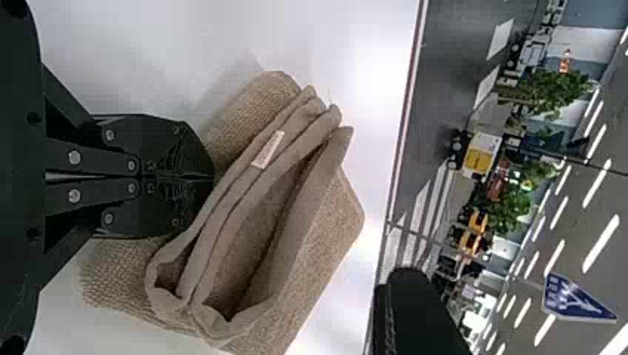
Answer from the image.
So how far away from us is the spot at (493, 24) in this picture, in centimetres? The spot at (493, 24) sits about 439 cm away.
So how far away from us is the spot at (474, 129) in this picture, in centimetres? The spot at (474, 129) sits about 586 cm away.
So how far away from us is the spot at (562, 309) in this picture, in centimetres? The spot at (562, 309) sits about 255 cm away.
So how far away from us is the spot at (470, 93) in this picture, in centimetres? The spot at (470, 93) sits about 460 cm away.
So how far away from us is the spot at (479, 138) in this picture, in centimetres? The spot at (479, 138) sits about 524 cm away.
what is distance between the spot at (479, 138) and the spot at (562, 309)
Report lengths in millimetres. I get 3255 mm.
